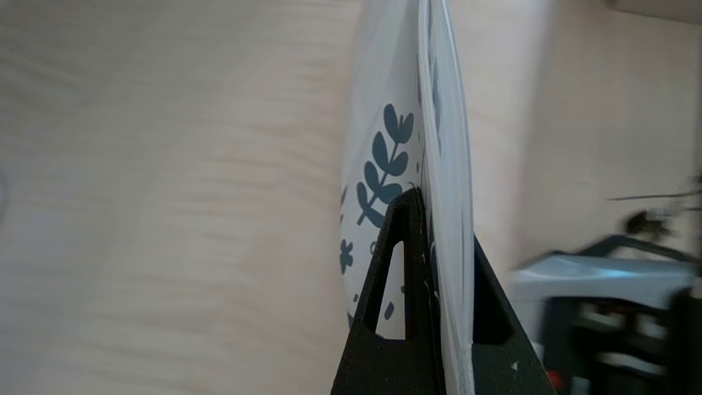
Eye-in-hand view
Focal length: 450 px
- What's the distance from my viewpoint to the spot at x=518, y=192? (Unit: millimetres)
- ~242 millimetres
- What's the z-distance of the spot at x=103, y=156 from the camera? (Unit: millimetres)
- ~257 millimetres
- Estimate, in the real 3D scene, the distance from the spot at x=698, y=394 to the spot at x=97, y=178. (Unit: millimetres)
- ~473 millimetres
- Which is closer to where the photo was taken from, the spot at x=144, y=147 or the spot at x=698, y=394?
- The spot at x=144, y=147
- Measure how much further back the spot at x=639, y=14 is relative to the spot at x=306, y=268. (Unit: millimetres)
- ~1180 millimetres
